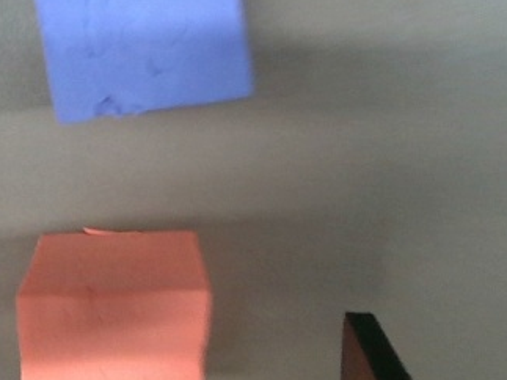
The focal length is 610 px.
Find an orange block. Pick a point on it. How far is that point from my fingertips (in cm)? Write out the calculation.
Where the fingertips would meet: pixel (164, 346), depth ≈ 16.4 cm
Orange block: pixel (112, 305), depth ≈ 19.7 cm
Forward = object depth − fingertip depth = 19.7 − 16.4 = 3.3 cm
Right of the fingertips ≈ -1.9 cm
Down from the fingertips ≈ -0.1 cm
Straight-line distance = √(forward² + right² + down²) = √(3.3² + (-1.9)² + (-0.1)²) = 3.8 cm
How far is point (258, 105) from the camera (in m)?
0.252
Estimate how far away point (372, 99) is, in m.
0.258
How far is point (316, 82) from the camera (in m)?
0.254
